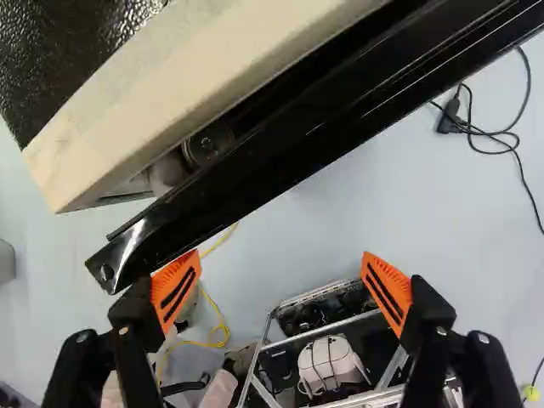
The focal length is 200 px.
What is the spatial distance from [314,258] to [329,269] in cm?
8.3

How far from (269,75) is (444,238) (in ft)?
3.410

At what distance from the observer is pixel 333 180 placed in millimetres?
871

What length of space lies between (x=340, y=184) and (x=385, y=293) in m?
0.776

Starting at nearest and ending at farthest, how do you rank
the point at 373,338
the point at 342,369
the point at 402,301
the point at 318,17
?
the point at 318,17, the point at 402,301, the point at 342,369, the point at 373,338

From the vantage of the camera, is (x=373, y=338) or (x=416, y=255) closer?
(x=373, y=338)

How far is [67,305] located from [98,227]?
0.645 metres

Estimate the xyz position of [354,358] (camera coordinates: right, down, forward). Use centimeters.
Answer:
(20.6, 40.1, 55.5)

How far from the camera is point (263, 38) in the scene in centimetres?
9.7

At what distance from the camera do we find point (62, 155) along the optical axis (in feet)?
0.425

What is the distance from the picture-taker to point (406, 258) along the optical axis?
0.891 m

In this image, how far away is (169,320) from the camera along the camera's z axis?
13.3cm

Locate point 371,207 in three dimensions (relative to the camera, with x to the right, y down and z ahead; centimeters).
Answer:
(39.7, -2.3, 87.1)

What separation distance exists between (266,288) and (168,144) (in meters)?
0.987

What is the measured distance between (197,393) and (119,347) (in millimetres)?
1633

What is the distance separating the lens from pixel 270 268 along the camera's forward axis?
996 mm

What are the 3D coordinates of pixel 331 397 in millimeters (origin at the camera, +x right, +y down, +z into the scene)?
(142, 500, 541)

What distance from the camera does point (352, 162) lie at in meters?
0.848

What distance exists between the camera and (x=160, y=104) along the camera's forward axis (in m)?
0.112

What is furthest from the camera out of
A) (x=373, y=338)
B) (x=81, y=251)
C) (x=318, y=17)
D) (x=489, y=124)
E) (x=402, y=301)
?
(x=81, y=251)

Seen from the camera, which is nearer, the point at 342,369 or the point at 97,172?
the point at 97,172

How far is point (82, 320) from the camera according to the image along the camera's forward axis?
1258 millimetres

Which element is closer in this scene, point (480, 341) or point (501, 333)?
point (480, 341)
